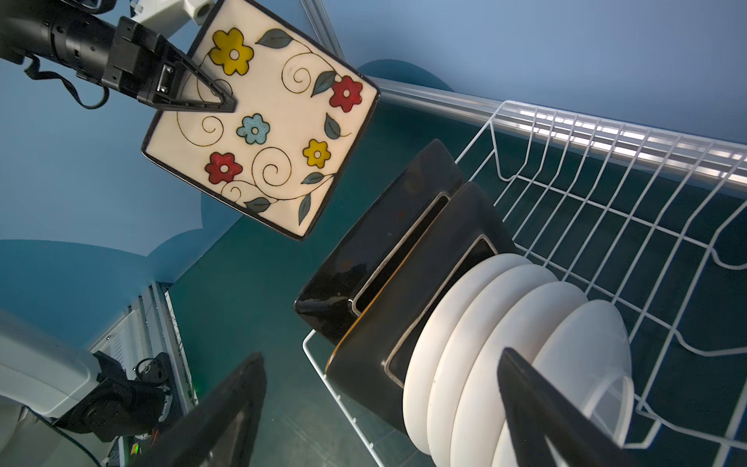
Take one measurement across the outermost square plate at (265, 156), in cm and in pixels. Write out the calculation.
Real span ≈ 20.9 cm
Edges: (218, 199), (306, 36)
Span in the image = √((306 - 218)² + (199 - 36)²) = 185 px
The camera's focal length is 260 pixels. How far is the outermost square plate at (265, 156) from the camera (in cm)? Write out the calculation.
Depth = focal length · real span / span in the image = 260 · 20.9 / 185 = 29.4 cm
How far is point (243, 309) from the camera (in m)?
0.531
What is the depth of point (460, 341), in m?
0.199
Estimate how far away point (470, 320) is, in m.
0.203
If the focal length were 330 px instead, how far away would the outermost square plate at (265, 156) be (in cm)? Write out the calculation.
Depth = focal length · real span / span in the image = 330 · 20.9 / 185 = 37.3 cm
